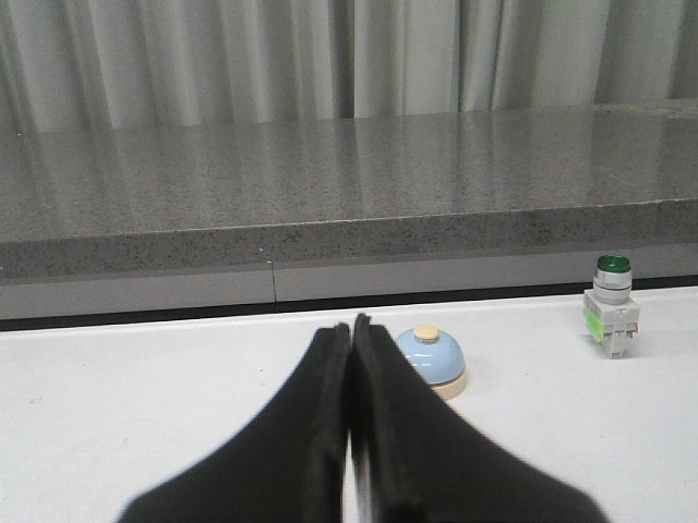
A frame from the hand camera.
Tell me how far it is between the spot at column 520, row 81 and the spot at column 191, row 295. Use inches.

34.2

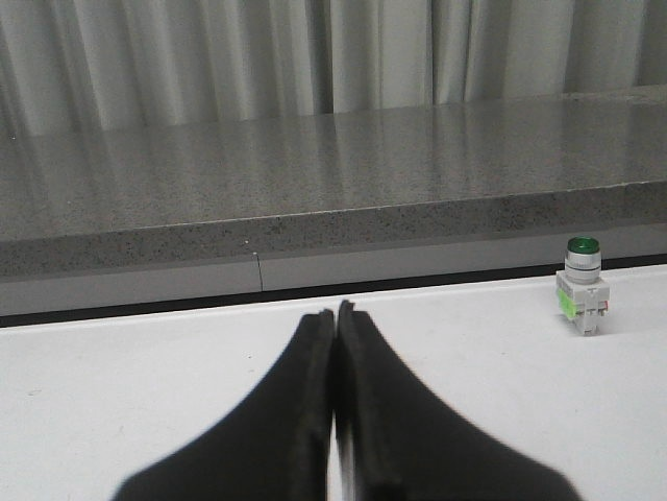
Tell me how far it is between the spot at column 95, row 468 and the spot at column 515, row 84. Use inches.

42.5

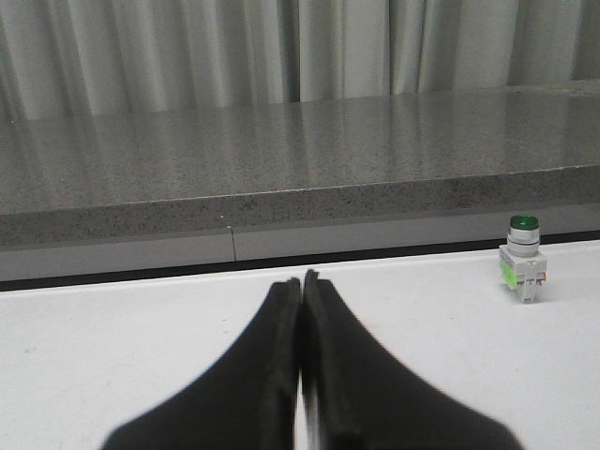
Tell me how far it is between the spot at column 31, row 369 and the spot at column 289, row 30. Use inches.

33.7

